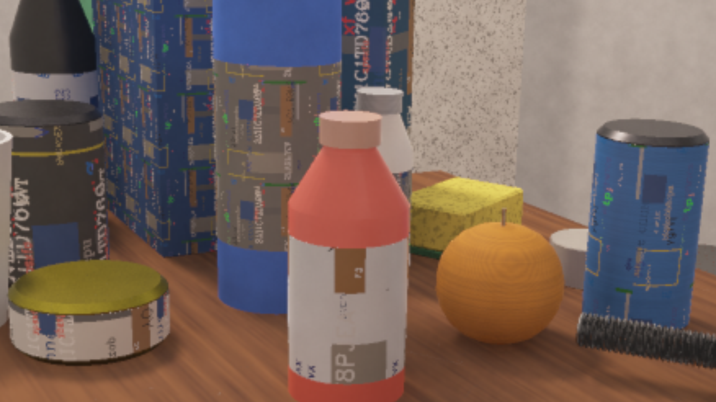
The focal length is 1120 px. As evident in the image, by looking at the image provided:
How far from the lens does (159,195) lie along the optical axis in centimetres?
78.6

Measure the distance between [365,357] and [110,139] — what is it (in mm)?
407

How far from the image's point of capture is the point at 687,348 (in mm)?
571

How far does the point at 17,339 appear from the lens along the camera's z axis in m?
0.616

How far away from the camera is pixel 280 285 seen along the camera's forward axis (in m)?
0.684

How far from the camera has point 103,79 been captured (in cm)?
88.2

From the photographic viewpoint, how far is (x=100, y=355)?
1.979 ft

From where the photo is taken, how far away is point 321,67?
26.08 inches

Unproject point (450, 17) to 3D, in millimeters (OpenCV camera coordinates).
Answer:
(210, -416, 2569)

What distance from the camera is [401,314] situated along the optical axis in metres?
0.558

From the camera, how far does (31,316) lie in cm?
60.2

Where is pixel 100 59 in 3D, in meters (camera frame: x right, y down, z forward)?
(-0.195, -0.107, 0.884)

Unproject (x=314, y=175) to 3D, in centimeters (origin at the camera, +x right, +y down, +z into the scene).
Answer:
(-2.1, -1.2, 54.3)
